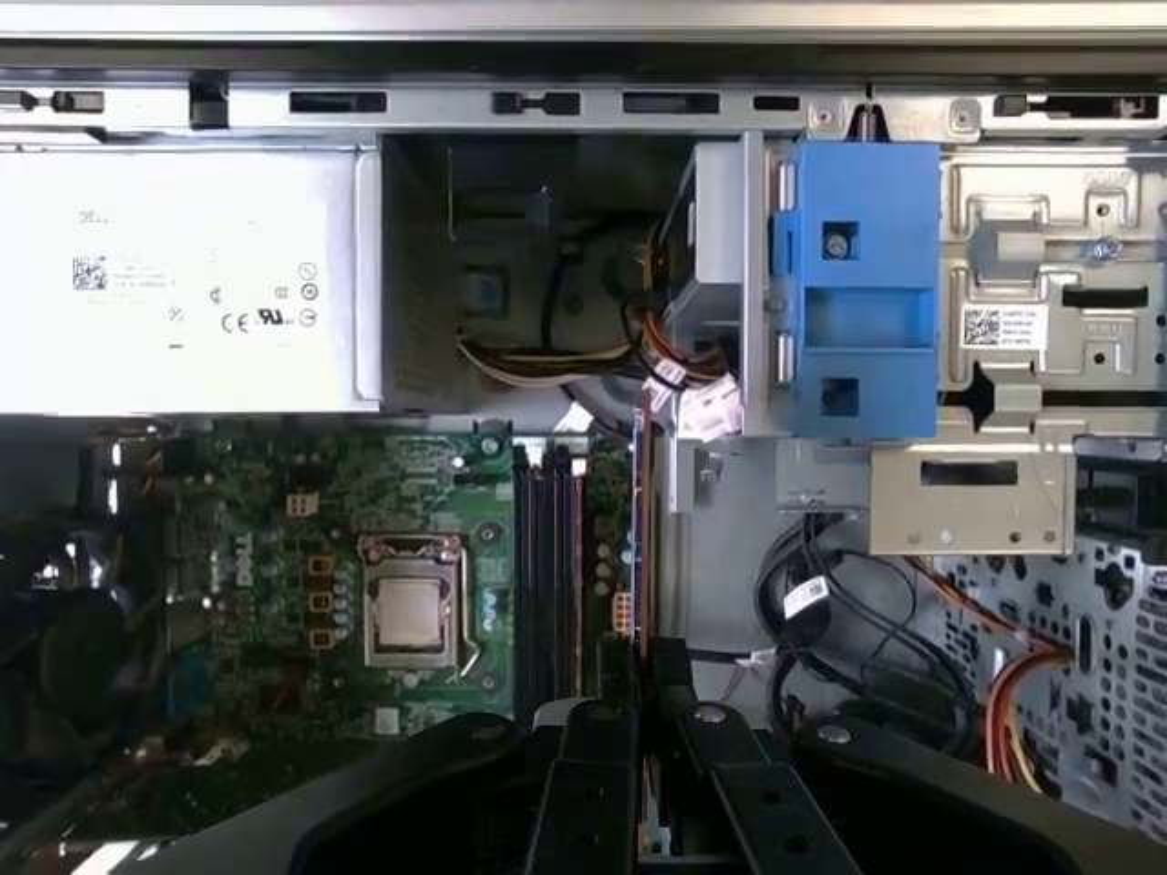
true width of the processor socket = 5.0 cm
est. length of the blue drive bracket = 8.2 cm
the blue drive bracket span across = 4.1 cm
